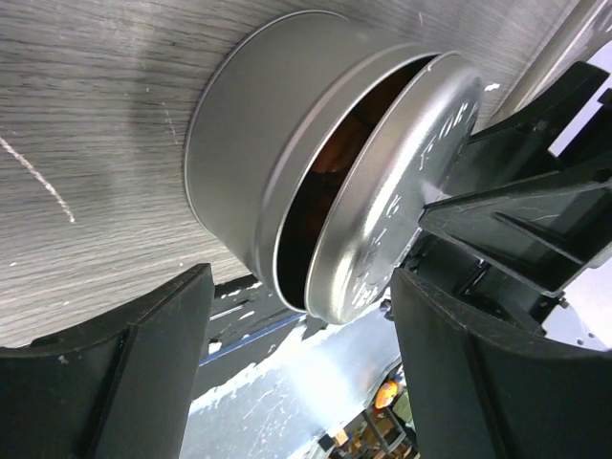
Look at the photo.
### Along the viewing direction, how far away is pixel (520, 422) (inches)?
roughly 2.5in

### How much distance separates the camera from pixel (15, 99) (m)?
roughly 0.115m

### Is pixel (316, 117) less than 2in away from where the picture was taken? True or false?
false

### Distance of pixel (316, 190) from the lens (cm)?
roughly 12.9cm

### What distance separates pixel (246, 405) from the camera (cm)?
roughly 37.1cm

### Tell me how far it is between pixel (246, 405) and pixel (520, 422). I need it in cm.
roughly 35.2cm

